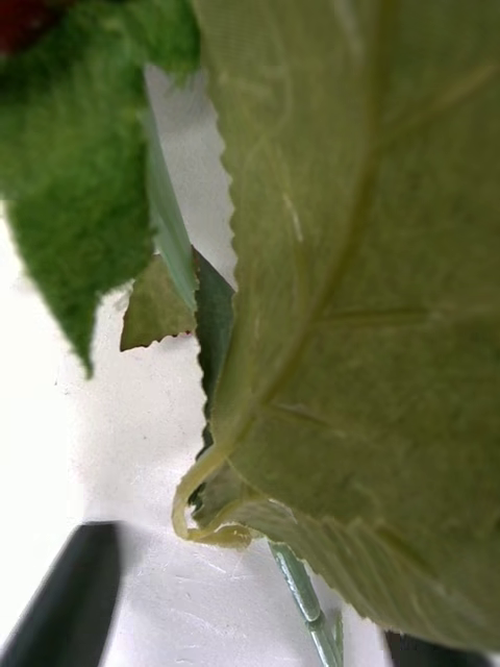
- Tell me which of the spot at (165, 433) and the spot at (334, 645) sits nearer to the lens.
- the spot at (165, 433)
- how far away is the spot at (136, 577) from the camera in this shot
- 10.5 cm
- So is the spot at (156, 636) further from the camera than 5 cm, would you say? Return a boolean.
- true
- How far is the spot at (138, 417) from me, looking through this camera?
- 9.0 cm
